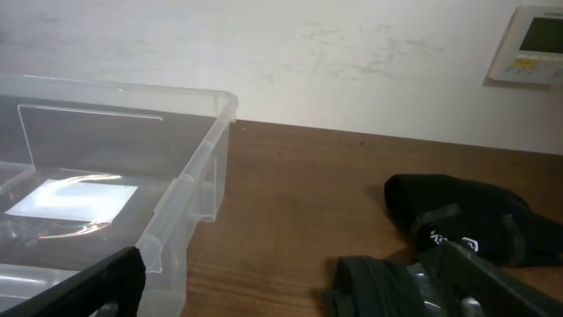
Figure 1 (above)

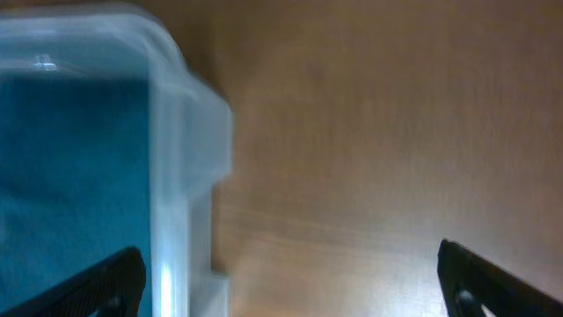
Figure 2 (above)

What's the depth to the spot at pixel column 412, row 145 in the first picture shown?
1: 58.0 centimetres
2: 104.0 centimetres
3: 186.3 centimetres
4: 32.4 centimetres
1
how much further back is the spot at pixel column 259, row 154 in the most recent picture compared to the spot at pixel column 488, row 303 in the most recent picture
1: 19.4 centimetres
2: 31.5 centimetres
1
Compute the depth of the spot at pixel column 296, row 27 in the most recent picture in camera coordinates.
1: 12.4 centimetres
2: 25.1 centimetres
2
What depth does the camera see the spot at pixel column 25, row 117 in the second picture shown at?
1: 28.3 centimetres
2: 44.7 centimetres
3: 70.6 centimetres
1
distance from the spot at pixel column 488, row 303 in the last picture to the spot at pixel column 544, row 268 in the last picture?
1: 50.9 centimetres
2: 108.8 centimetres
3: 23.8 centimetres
3
